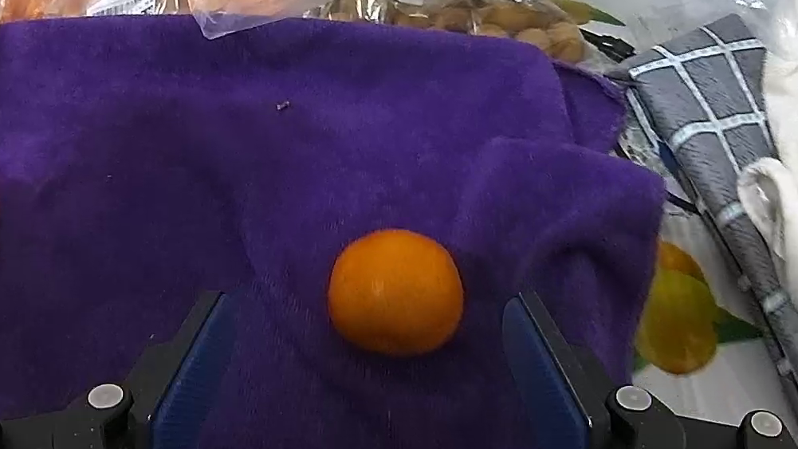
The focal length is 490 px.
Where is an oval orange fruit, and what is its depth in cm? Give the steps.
Position in the image: (397, 297)
Endpoints: (328, 293), (463, 293)
Size in pixels = 463 − 328 = 135 px
Real size ≈ 4.1 cm
Distance = focal length × real size / size in pixels = 490 × 4.1 / 135 = 14.9 cm
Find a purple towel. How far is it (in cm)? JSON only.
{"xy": [158, 164], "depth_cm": 21.3}
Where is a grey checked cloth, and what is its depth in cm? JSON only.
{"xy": [693, 96], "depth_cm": 20.1}
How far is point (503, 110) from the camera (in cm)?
21.4
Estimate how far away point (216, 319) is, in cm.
9.8
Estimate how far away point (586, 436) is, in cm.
6.4
